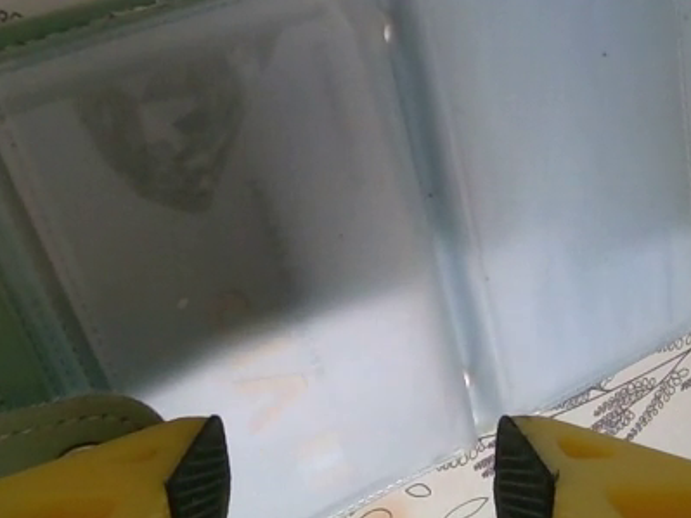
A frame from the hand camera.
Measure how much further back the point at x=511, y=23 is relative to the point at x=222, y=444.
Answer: Approximately 22 mm
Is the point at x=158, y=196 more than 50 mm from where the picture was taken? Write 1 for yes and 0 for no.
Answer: 1
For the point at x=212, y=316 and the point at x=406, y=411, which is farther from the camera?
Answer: The point at x=406, y=411
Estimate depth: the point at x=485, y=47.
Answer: Approximately 115 mm
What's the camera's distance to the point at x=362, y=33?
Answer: Approximately 106 mm
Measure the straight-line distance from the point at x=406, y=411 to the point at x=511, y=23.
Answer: Approximately 74 mm
